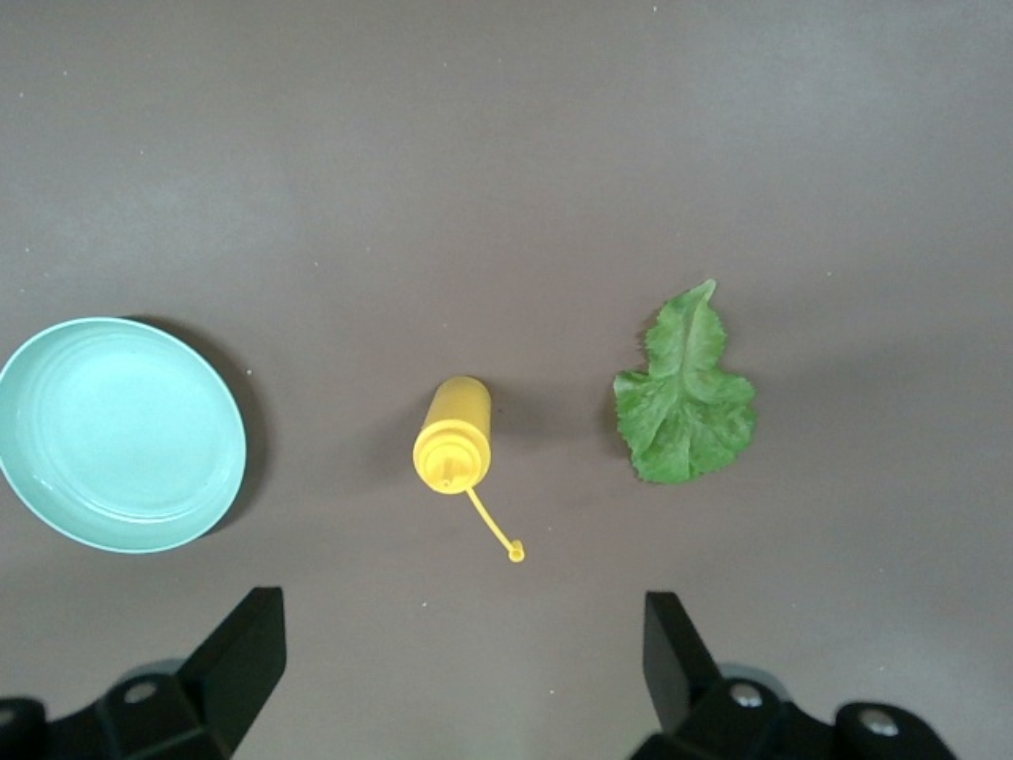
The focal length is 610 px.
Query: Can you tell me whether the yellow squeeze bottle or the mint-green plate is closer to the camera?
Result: The yellow squeeze bottle
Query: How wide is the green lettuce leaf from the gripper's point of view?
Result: Approx. 92mm
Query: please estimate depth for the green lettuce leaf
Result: Approx. 504mm
